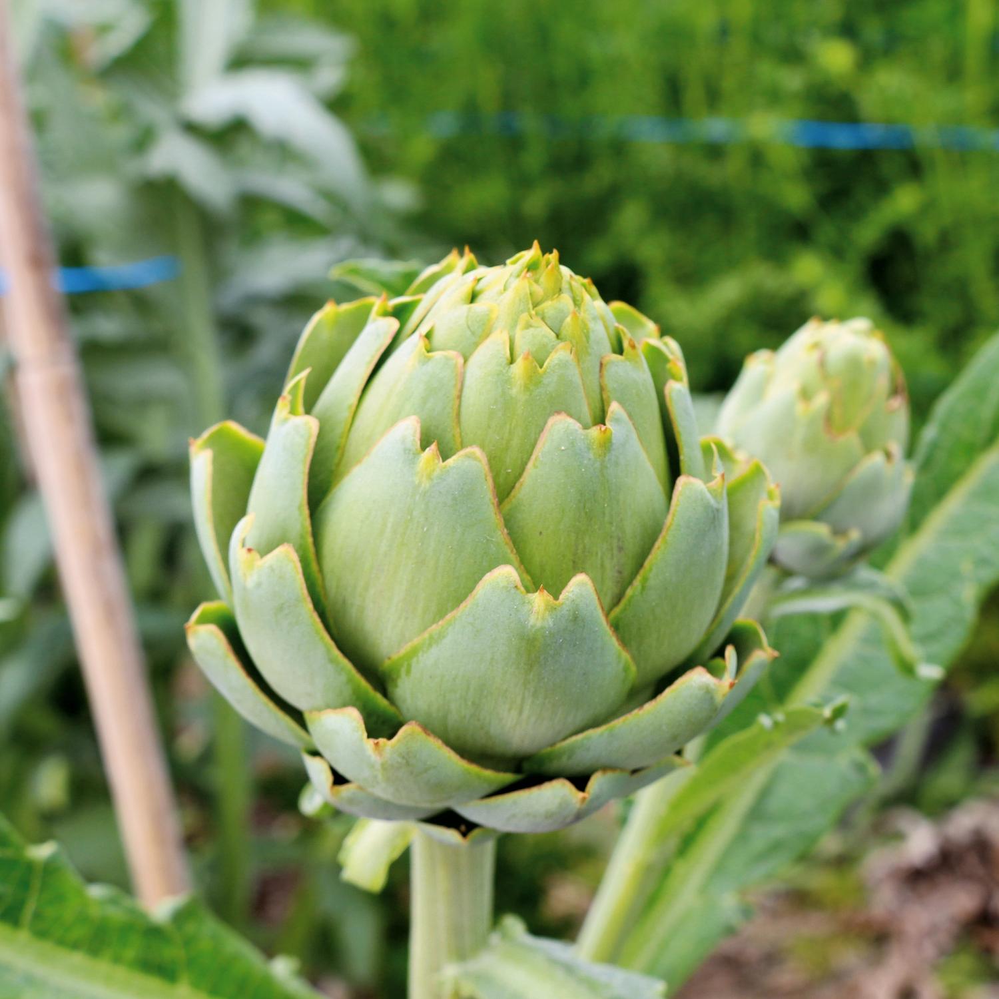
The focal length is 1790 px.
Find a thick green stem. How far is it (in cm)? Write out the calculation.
Location: (232, 811)
Opposite edges: (222, 697), (238, 925)
Span in pixels = sqrt((238 - 222)**2 + (925 - 697)**2) = 229 px
Actual span ~ 9.7 cm
Distance = focal length * actual span / span in pixels = 1790 * 9.7 / 229 = 75.8 cm
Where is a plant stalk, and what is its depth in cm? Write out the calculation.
Location: (629, 874)
Opposite edges: (593, 960), (666, 780)
Span in pixels = sqrt((666 - 593)**2 + (960 - 780)**2) = 194 px
Actual span ~ 4.6 cm
Distance = focal length * actual span / span in pixels = 1790 * 4.6 / 194 = 42.4 cm
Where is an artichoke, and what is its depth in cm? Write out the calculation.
Location: (479, 551)
Opposite edges: (192, 643), (763, 467)
Span in pixels = sqrt((763 - 192)**2 + (643 - 467)**2) = 598 px
Actual span ~ 11.0 cm
Distance = focal length * actual span / span in pixels = 1790 * 11.0 / 598 = 32.9 cm
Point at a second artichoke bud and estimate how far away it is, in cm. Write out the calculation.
Location: (826, 441)
Opposite edges: (814, 319), (840, 571)
Span in pixels = sqrt((840 - 814)**2 + (571 - 319)**2) = 253 px
Actual span ~ 5.9 cm
Distance = focal length * actual span / span in pixels = 1790 * 5.9 / 253 = 41.7 cm
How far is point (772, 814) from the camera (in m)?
0.461
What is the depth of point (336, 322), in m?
0.358
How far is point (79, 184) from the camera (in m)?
0.776
